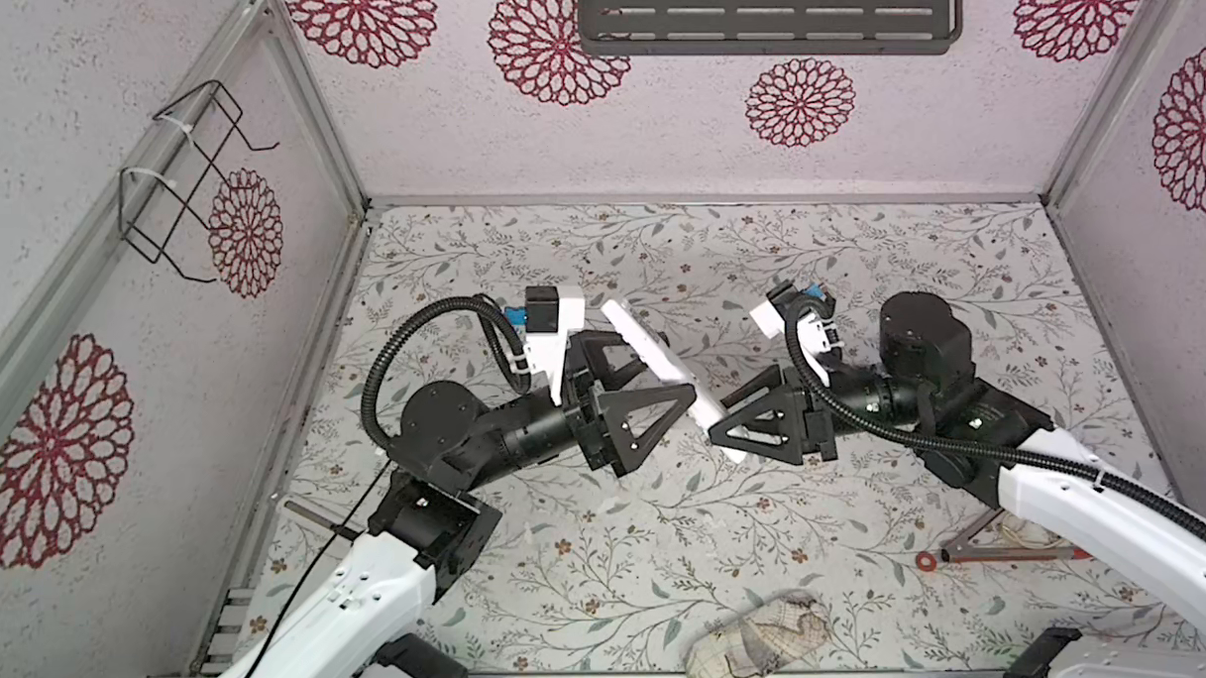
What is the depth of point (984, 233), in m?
1.195
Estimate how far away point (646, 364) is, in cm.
62.7
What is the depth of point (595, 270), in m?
1.145
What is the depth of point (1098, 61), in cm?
108.8
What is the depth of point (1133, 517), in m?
0.490
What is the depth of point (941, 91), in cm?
112.8
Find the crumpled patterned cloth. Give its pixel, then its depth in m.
(775, 631), 0.778 m
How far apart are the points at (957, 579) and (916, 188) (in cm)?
66.2
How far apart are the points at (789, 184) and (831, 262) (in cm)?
18.5
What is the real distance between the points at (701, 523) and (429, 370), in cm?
43.1
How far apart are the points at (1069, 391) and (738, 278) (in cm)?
48.4
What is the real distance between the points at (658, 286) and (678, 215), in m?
0.157
